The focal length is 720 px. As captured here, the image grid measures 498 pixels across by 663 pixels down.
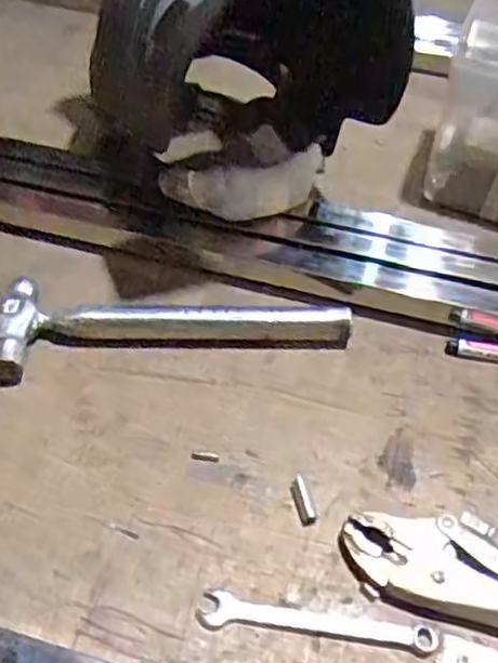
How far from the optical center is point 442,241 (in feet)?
1.985

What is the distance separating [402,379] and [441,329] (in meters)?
0.058

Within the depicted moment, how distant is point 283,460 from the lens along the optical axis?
1.653 ft

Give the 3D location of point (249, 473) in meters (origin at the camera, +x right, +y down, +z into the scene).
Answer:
(0.000, 0.096, 0.496)

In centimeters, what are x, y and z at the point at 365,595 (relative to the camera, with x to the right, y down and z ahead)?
(7.1, 16.0, 44.8)

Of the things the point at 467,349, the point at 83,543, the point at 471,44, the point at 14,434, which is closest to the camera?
the point at 83,543

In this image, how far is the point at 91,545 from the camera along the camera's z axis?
45.8 centimetres

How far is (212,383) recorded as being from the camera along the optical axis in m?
0.540

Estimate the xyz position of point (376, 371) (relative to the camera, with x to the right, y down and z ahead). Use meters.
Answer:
(0.098, 0.031, 0.556)

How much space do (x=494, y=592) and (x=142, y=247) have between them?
1.194 ft

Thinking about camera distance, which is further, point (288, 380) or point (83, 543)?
point (288, 380)

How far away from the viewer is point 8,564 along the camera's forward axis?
44.8 centimetres

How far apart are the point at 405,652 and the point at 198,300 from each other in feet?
1.003

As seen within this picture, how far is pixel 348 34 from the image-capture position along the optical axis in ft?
1.716

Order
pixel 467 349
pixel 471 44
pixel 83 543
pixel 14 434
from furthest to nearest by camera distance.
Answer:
pixel 471 44 → pixel 467 349 → pixel 14 434 → pixel 83 543

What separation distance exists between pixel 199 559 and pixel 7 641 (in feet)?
0.392

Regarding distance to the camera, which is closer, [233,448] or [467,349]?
[233,448]

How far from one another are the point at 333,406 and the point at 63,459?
0.642 feet

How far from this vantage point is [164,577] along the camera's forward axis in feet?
1.476

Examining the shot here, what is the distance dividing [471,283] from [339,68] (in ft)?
0.677

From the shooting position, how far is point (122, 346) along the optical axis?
21.83 inches

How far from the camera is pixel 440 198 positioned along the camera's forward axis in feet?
2.233

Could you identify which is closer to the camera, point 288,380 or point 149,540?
point 149,540
